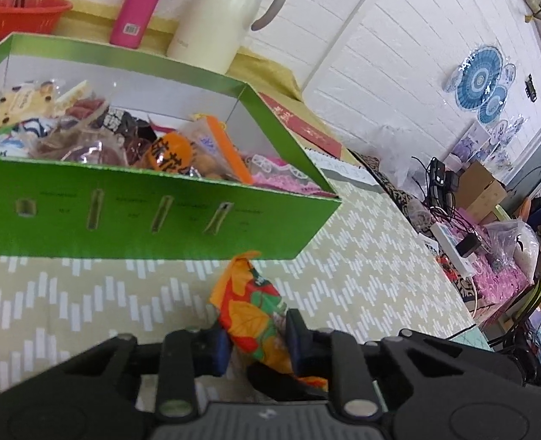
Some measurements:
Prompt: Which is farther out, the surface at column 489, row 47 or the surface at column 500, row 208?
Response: surface at column 500, row 208

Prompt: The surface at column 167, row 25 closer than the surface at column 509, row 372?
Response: no

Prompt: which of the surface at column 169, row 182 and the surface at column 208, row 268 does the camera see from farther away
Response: surface at column 208, row 268

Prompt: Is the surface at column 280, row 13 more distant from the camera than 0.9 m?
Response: no

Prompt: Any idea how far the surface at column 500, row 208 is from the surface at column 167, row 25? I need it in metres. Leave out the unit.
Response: 1.802

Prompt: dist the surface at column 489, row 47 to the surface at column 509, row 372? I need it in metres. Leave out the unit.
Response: 1.260

